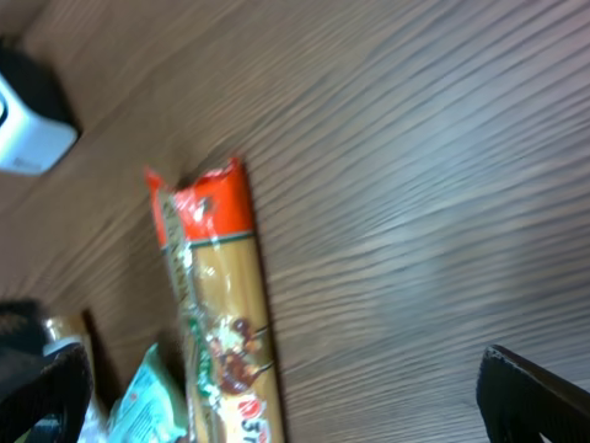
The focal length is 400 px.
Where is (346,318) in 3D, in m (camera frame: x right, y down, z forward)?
(0.038, 0.073, 0.303)

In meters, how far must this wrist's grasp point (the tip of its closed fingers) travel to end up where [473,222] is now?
0.20

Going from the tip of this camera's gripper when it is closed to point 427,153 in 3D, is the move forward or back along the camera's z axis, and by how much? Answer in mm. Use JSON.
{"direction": "forward", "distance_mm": 174}

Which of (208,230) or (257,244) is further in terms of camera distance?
(257,244)

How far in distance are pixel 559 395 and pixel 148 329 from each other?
390mm

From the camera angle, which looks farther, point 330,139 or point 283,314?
point 283,314

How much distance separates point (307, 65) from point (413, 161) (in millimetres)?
109

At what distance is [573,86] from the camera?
23.1 cm

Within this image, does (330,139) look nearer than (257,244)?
Yes

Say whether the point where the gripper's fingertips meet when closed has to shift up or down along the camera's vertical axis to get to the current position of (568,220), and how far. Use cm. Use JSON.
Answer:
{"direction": "up", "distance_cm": 3.5}

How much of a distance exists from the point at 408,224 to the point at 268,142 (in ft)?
0.42

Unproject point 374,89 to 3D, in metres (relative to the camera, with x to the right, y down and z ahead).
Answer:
(0.055, -0.093, 0.281)

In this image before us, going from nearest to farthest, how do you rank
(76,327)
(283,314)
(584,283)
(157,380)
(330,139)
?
(584,283) → (330,139) → (283,314) → (157,380) → (76,327)

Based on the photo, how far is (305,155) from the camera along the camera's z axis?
1.012 feet

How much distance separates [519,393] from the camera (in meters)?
0.08

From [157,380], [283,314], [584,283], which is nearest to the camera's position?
[584,283]

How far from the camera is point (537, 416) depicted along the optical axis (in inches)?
2.98

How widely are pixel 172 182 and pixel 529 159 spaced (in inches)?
11.25

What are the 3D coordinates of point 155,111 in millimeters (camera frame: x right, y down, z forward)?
(-133, -105, 374)

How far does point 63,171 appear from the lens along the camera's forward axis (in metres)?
0.44

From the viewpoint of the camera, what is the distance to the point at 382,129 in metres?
0.28

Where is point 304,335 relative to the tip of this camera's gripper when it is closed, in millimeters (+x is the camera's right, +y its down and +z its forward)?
(10, 56, 225)

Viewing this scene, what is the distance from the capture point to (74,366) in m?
0.09

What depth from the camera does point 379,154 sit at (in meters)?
0.28

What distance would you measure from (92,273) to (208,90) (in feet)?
0.79

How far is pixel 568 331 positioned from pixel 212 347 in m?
0.24

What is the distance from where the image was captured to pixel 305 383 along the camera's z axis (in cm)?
32.3
